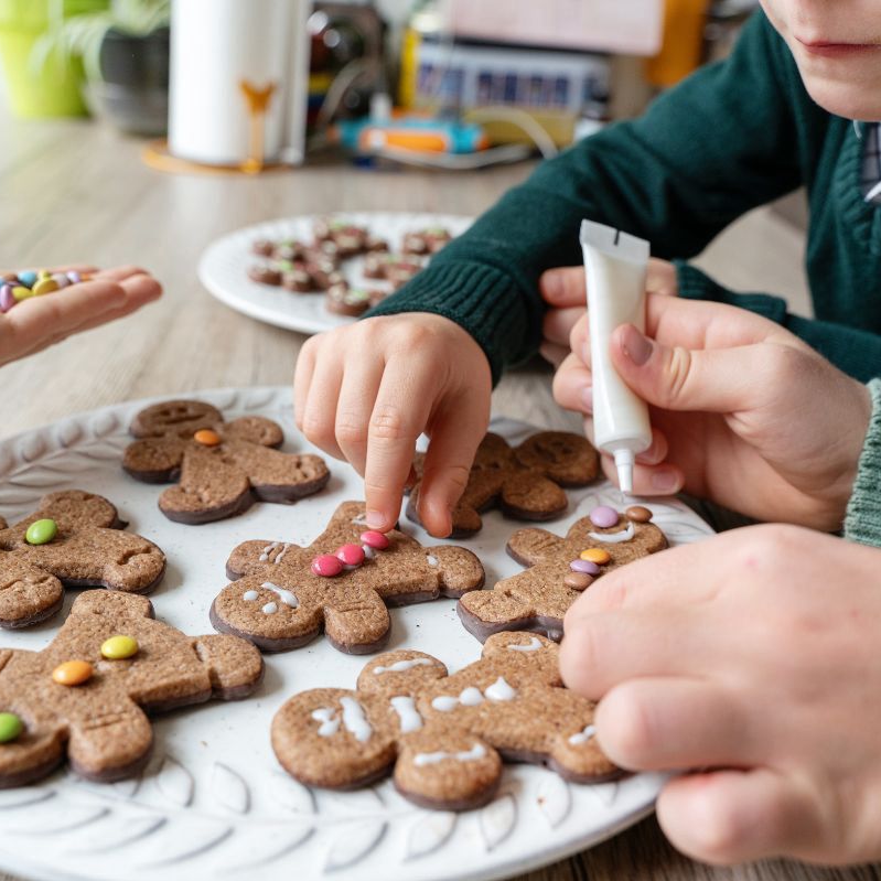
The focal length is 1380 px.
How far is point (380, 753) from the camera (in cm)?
35.6
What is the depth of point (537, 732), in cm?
36.2
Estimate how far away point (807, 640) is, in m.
0.347
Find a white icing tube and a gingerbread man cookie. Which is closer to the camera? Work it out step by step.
White icing tube: pixel (603, 319), depth: about 47.1 cm
Gingerbread man cookie: pixel (443, 727), depth: about 36.5 cm
Comparison: 36.5 < 47.1
Answer: gingerbread man cookie
